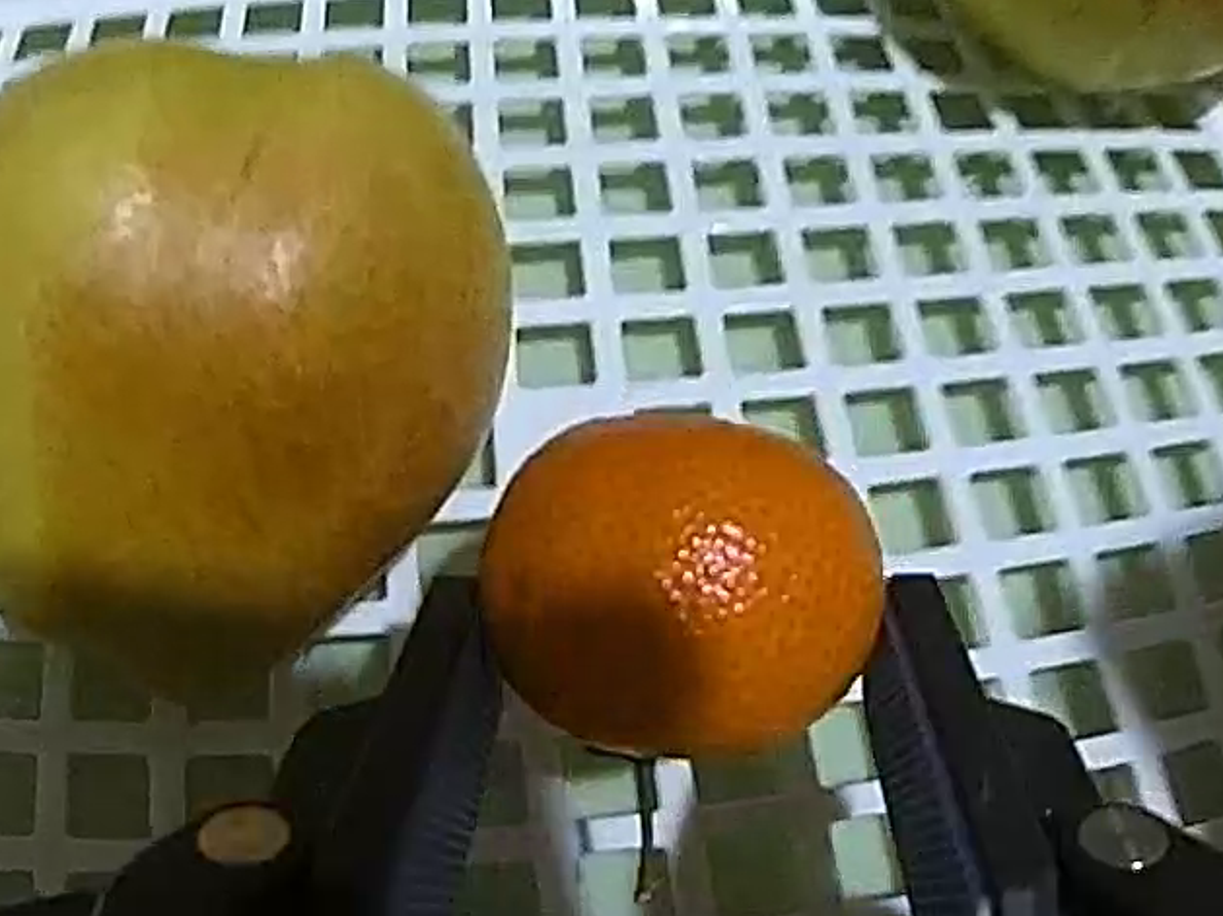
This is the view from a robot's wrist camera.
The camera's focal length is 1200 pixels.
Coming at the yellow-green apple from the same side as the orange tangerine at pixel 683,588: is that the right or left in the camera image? Right
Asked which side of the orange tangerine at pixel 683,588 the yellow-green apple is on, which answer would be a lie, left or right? Right
